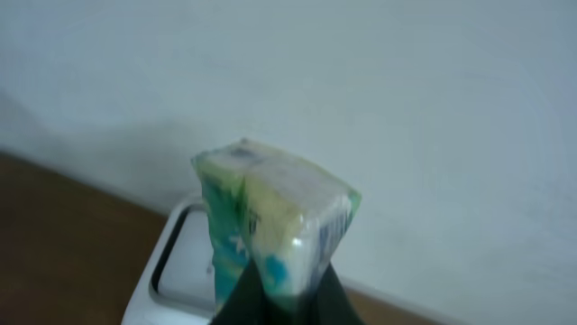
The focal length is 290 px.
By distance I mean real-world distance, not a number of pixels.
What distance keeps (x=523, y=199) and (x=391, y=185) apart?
0.10 m

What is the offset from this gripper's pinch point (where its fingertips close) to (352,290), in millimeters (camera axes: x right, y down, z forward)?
(78, 117, 251)

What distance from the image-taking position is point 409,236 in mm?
284

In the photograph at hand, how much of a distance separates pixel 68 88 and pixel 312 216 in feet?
1.03

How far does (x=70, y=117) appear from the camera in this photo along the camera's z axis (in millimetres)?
303

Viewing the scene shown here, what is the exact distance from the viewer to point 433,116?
0.714ft

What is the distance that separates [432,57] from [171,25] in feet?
0.64

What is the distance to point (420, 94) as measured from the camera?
211mm

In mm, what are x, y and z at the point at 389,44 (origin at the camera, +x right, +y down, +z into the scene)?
(71, -80, 199)

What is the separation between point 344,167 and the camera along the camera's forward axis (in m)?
0.26

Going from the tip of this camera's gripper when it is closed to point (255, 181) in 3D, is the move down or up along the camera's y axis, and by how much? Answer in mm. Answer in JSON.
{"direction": "up", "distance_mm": 29}

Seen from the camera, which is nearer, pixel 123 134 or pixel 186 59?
pixel 186 59

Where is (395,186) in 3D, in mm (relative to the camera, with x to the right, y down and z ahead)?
(96, 22, 257)

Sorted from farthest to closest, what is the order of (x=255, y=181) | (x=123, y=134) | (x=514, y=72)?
(x=123, y=134) → (x=514, y=72) → (x=255, y=181)

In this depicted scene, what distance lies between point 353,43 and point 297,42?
40mm

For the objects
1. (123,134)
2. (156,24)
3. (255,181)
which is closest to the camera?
(255,181)

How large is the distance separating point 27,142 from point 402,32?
0.41m

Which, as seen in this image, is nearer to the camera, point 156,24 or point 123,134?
point 156,24

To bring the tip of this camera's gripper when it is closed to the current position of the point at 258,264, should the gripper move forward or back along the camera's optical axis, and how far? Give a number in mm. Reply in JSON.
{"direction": "back", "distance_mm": 18}

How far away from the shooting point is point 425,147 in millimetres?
232

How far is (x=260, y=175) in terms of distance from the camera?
0.294 feet

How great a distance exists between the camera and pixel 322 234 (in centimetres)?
7.5

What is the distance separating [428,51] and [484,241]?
186 mm

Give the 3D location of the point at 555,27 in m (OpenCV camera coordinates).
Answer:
(0.161, -0.080, 0.173)

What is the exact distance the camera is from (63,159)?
1.118 ft

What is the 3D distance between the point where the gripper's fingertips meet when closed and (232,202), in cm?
2.8
